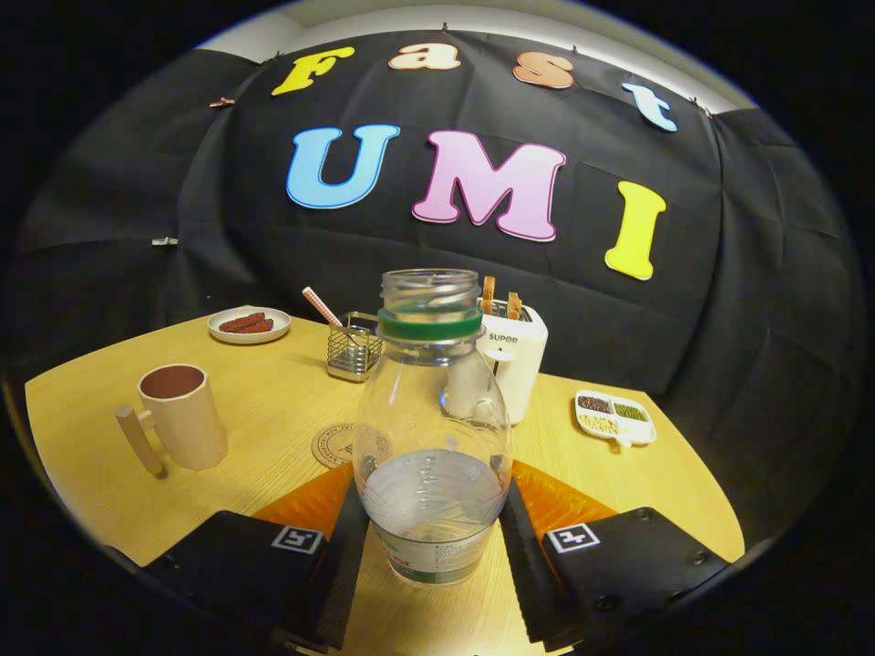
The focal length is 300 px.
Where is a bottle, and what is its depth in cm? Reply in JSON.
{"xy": [433, 435], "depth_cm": 9.1}
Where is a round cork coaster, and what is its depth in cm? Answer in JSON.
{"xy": [332, 443], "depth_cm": 28.1}
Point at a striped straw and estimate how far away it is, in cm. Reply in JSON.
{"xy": [332, 317], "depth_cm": 42.3}
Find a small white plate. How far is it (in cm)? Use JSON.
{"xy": [234, 338], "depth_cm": 50.8}
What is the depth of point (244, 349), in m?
0.515
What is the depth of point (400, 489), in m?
0.091
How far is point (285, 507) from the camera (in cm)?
8.6
